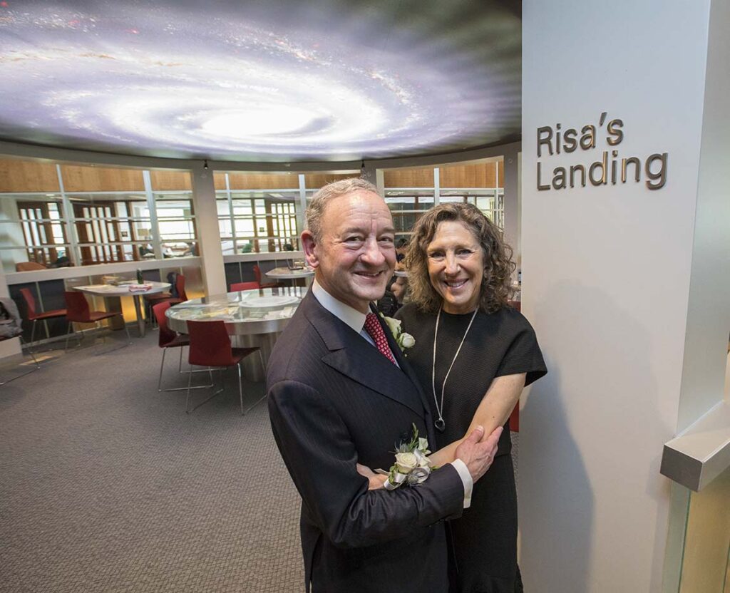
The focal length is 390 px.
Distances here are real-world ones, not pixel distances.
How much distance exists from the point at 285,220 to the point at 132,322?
5.09m

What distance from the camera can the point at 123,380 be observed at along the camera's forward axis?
5.15m

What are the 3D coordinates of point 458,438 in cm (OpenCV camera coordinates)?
(31, 47, 129)

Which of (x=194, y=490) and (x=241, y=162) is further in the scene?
(x=241, y=162)

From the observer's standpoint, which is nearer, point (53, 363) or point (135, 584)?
point (135, 584)

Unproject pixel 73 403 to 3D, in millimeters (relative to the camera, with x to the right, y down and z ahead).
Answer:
(-3395, 1248, 4480)

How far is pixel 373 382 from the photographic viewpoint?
3.30 feet

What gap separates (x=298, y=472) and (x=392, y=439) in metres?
0.27

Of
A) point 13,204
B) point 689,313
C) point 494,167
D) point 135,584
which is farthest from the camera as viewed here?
point 494,167

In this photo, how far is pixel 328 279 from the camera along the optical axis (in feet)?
3.43

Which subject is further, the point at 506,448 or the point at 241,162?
the point at 241,162

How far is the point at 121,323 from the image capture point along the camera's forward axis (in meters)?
7.91

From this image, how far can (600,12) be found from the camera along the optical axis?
1.14 meters

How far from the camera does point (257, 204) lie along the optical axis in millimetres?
11289

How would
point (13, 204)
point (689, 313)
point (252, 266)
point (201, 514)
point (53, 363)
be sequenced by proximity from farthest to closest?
point (252, 266) → point (13, 204) → point (53, 363) → point (201, 514) → point (689, 313)

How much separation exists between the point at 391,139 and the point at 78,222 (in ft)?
22.4

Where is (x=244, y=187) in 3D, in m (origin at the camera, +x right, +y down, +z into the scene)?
(-3.45, -3.13, 11.08)

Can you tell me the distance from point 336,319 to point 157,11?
9.35 ft

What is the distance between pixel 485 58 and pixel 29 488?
5306 mm

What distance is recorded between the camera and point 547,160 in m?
1.35

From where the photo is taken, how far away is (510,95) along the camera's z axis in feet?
15.5

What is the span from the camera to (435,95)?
4.50 meters

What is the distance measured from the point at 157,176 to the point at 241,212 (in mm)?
2272
